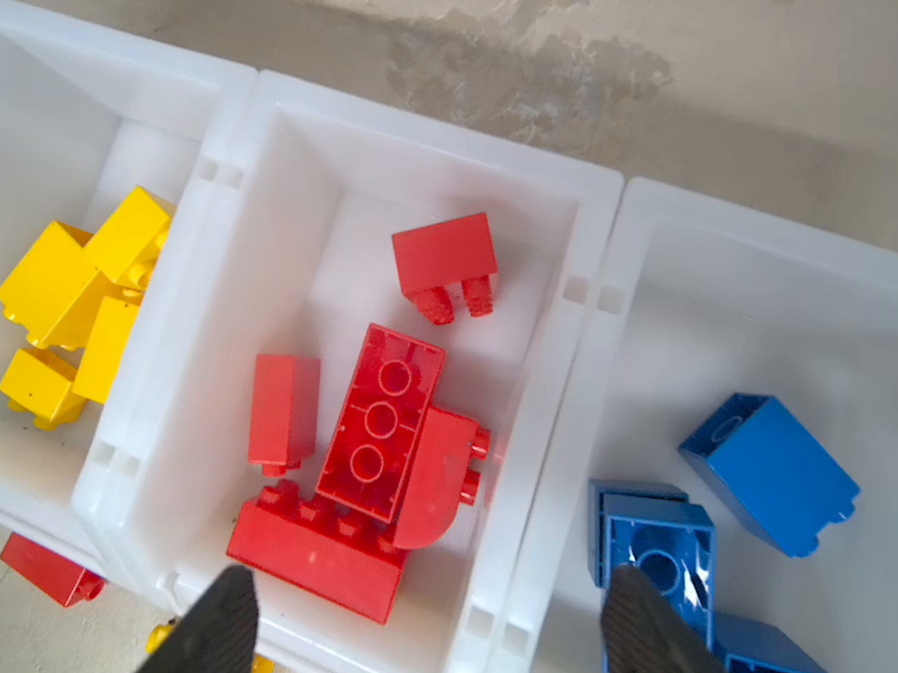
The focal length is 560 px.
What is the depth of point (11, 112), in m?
0.221
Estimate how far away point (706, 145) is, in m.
0.240
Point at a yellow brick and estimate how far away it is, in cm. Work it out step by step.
Location: (54, 287)
Edge pixels: (21, 259), (95, 315)
Size in the image = √((95 − 21)² + (315 − 259)²) = 93 px
Physical size ≈ 3.8 cm
Distance from the camera = focal length × physical size ÷ size in the image = 560 × 3.8 ÷ 93 = 22.9 cm
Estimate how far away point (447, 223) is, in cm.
18.1
